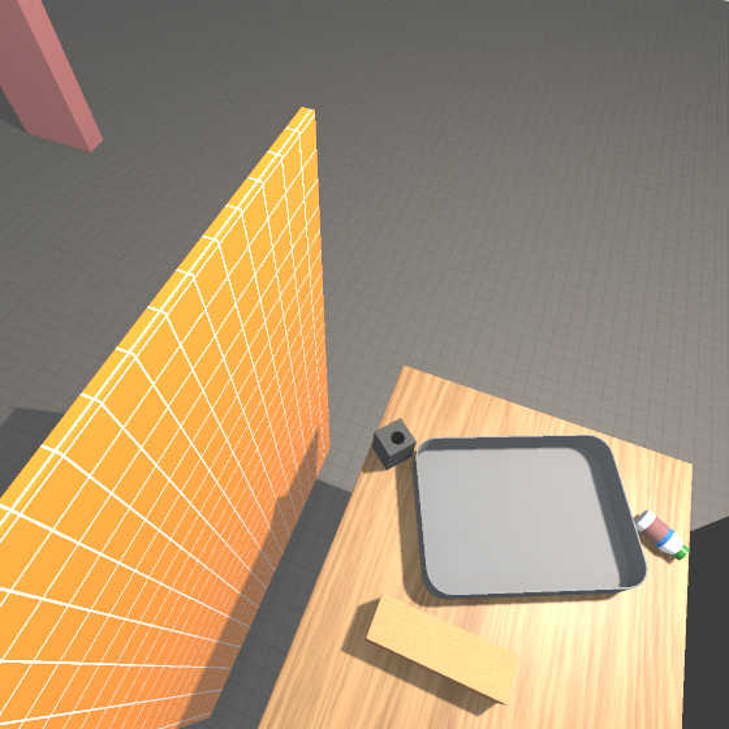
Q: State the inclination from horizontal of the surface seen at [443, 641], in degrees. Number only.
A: 0
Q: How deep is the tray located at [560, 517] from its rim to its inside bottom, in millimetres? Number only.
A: 59
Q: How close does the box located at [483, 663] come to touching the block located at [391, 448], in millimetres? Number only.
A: 234
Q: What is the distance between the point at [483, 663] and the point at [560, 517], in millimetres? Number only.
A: 319
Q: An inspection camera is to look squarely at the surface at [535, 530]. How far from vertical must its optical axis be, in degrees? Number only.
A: 0
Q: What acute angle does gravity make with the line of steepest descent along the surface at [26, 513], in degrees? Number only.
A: 0
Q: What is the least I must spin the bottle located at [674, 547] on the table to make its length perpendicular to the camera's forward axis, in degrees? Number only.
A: 47
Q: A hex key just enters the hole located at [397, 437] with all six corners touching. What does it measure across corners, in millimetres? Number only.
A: 27
